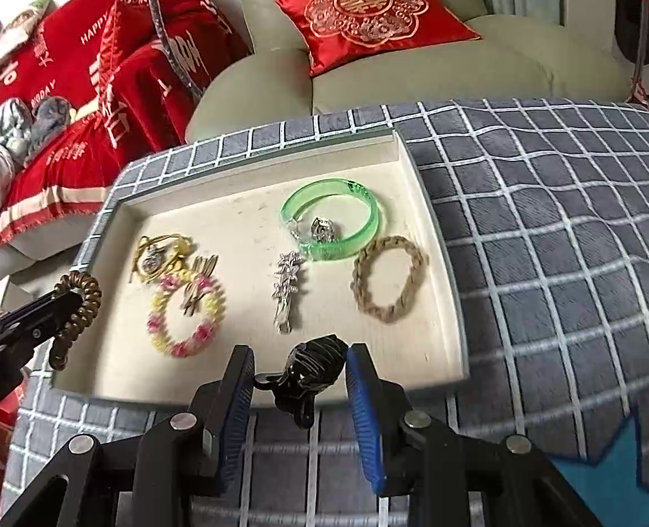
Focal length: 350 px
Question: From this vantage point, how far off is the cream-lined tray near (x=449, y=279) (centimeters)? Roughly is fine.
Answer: 18 centimeters

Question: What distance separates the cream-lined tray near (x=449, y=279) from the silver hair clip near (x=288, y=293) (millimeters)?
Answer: 108 millimeters

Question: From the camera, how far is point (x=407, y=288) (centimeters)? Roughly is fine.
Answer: 22 centimeters

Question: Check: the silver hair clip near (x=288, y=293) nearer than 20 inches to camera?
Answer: yes

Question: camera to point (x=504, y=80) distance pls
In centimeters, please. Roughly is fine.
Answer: 52 centimeters

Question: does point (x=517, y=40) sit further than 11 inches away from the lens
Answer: yes

